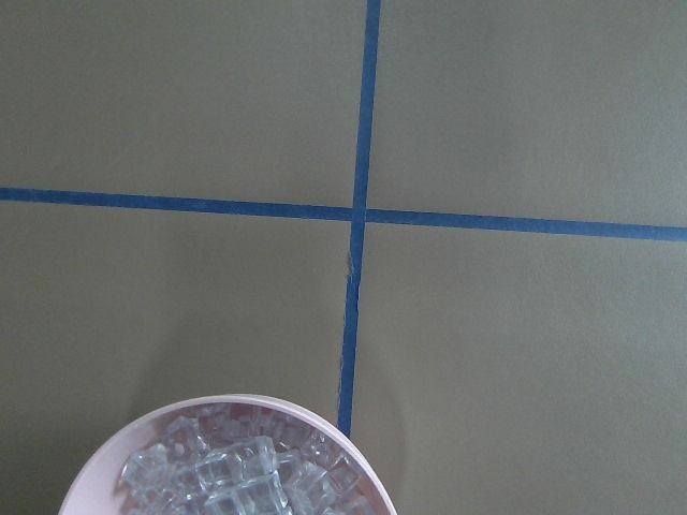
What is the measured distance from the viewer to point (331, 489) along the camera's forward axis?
31.0cm

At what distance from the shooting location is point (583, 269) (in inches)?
14.44

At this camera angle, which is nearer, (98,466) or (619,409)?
(98,466)

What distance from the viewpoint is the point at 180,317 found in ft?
1.24

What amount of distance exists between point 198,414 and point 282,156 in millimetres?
195

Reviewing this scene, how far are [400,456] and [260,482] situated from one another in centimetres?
11.1

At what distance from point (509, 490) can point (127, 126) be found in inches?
15.71

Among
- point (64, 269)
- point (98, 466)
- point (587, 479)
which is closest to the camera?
point (98, 466)

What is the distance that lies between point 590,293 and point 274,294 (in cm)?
23.5

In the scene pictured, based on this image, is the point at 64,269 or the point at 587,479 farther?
the point at 64,269

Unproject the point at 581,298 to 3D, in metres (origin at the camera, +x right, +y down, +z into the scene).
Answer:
(0.174, 0.032, 0.366)

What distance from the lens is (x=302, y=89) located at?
0.38 m

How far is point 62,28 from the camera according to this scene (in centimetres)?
39.2

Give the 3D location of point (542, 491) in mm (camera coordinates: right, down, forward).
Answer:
(144, 173, 362)

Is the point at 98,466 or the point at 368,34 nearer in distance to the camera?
the point at 98,466

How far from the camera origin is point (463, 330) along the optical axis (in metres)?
0.37

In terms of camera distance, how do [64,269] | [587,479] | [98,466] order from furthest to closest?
[64,269] > [587,479] > [98,466]

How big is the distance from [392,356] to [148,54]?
0.30 metres

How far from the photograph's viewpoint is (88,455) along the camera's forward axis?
378 mm

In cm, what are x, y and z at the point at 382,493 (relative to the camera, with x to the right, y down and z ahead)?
(2.0, 12.8, 26.8)

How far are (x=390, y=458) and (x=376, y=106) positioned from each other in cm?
26.4

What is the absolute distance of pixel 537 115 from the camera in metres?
0.37

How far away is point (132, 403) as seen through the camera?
1.239 ft
